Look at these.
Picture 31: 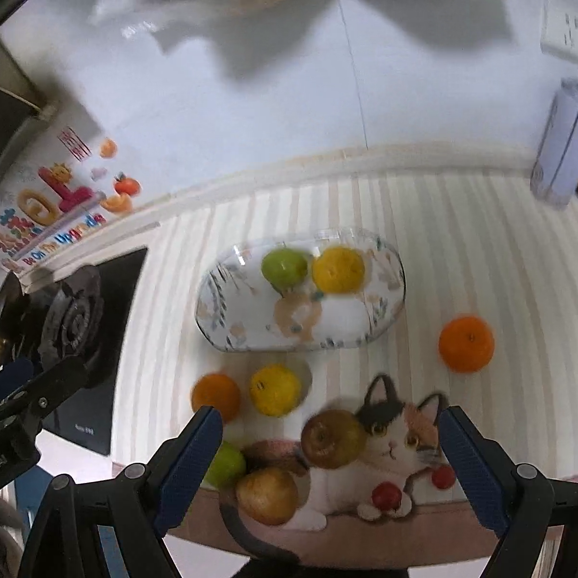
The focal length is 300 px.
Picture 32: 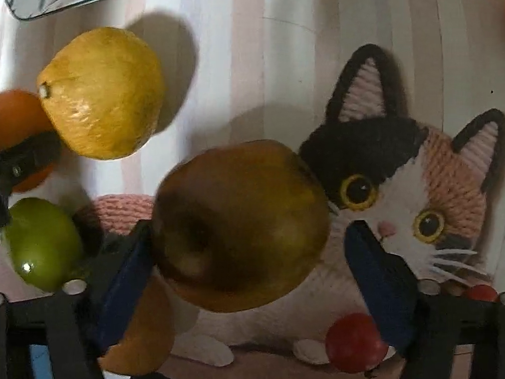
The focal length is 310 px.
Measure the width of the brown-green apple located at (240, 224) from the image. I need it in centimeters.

6.1 centimetres

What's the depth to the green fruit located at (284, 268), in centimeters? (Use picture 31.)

34.4 centimetres

